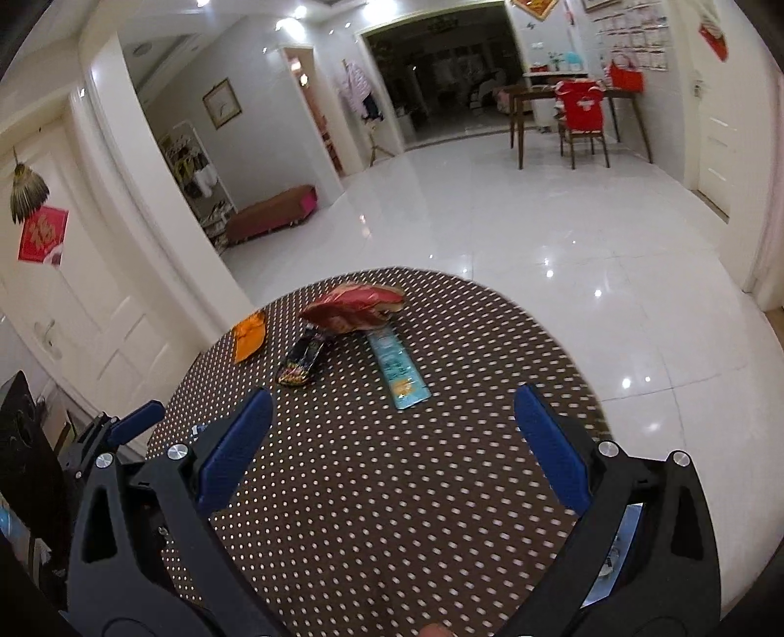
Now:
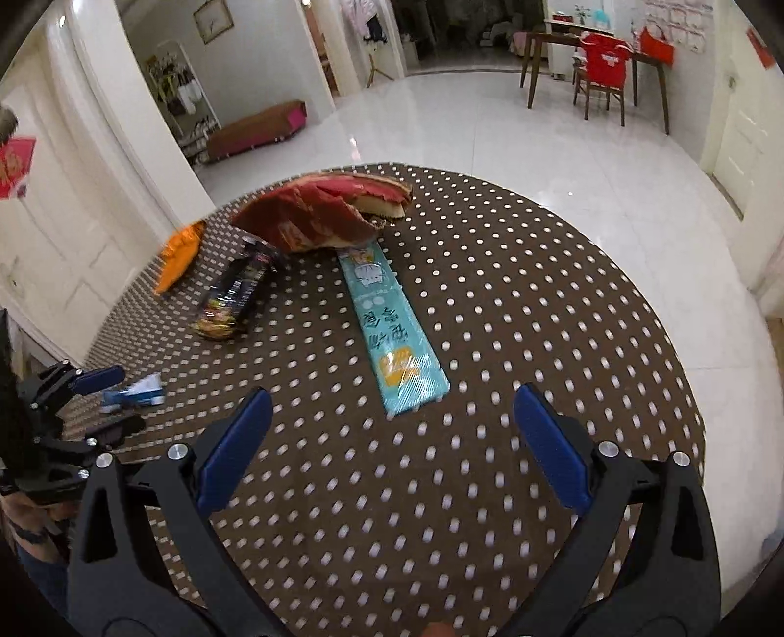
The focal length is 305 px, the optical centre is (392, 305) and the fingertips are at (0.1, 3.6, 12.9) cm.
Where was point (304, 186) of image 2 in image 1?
[346, 300]
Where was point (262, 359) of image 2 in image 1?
[326, 394]
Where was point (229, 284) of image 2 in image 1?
[300, 353]
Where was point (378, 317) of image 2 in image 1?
[391, 365]
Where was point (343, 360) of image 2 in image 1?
[374, 389]
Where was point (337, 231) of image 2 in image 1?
[365, 321]
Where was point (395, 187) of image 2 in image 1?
[395, 294]
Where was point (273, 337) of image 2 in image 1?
[332, 382]
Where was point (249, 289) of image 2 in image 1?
[313, 356]
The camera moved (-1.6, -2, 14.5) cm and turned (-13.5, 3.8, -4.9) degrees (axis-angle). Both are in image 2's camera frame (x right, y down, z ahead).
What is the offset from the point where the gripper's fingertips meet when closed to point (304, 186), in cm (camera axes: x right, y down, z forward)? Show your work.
Same point in image 1: (346, 300)
Lens distortion: too large to triangulate
Depth by eye ≈ 15.9 cm
Right of the camera ≈ -5.0 cm
Down from the camera ≈ -6.8 cm
From the fingertips = (right, down, depth) - fingertips = (-5.0, -6.8, 15.9) - (0.1, 3.6, 12.9) = (-5.1, -10.4, 3.0) cm
Between the fingers? no
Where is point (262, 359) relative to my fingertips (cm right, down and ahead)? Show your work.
Same point in image 1: (326, 394)
Lens distortion: small
With the camera's turn undone = (326, 394) rotated by (13.5, -3.8, 4.9) degrees = (303, 314)
Parallax in y = 314 - 359 = -45 px
Pixels from centre = 314 - 305 = 9 px
Depth = (focal length · move down - pixels from centre · move ahead) / parallax = (305 · (-2) - 9 · 14.5) / (-45) = (-610 - 130.5) / (-45) = -740.5 / (-45) = 16.5 cm
Right of the camera ≈ -7.6 cm
Down from the camera ≈ 3.1 cm
From the fingertips = (right, down, depth) - fingertips = (-7.6, 3.1, 16.5) - (0.1, 3.6, 12.9) = (-7.7, -0.5, 3.6) cm
Between the fingers? no
